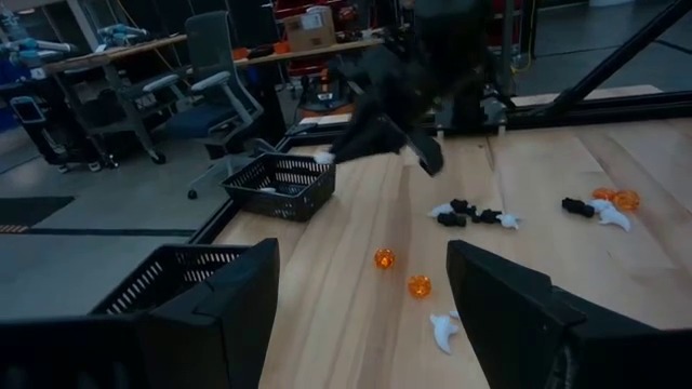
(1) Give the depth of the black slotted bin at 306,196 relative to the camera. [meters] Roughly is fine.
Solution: around 0.47 m
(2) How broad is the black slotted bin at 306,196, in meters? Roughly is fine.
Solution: around 0.16 m
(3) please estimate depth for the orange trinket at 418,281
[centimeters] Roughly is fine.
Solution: around 35 cm
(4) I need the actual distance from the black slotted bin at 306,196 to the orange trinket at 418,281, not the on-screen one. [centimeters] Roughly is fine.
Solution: around 20 cm
